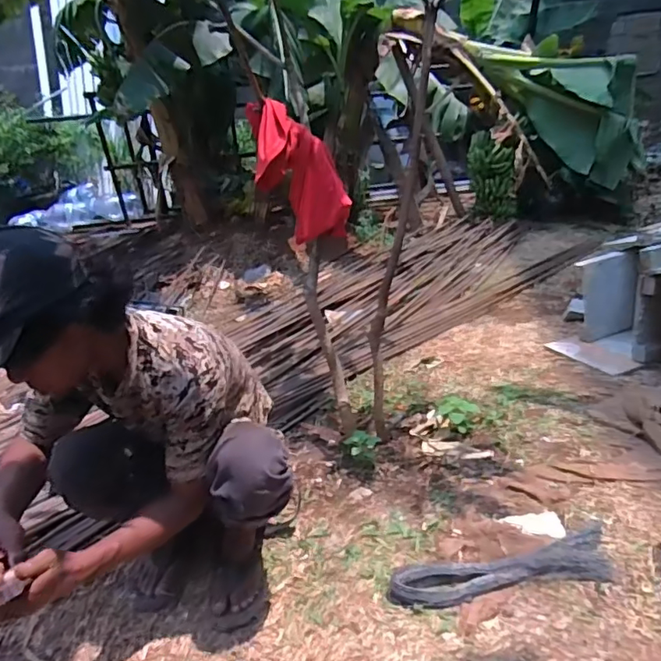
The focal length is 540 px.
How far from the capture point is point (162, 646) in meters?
0.97

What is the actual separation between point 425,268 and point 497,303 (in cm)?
52.5

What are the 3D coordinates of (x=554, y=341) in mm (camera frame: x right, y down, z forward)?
(804, 38, 1938)

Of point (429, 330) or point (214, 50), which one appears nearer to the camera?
point (429, 330)

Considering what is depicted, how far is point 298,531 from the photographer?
3.896ft

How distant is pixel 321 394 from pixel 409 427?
0.32 metres

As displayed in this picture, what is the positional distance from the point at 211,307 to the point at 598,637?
2028 millimetres

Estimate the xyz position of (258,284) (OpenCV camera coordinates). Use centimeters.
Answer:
(-37.3, -23.6, 279.1)

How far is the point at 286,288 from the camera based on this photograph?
8.870 feet

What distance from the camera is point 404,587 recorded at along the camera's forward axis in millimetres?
1014

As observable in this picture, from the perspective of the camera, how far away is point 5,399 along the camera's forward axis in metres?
1.78

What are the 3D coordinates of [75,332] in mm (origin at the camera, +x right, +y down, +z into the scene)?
(-362, 3, 765)

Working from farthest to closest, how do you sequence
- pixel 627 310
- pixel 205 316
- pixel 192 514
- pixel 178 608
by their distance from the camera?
1. pixel 205 316
2. pixel 627 310
3. pixel 178 608
4. pixel 192 514

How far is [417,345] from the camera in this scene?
2078 mm

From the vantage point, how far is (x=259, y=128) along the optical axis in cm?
121.0

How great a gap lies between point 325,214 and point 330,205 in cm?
2.5

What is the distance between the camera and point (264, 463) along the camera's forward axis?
0.82 meters

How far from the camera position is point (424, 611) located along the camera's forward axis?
98.9cm

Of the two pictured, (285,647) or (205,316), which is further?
(205,316)

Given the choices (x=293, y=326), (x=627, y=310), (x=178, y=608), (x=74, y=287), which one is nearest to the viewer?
(x=74, y=287)

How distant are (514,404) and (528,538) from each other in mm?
584

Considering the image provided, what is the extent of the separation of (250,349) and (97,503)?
116.1cm
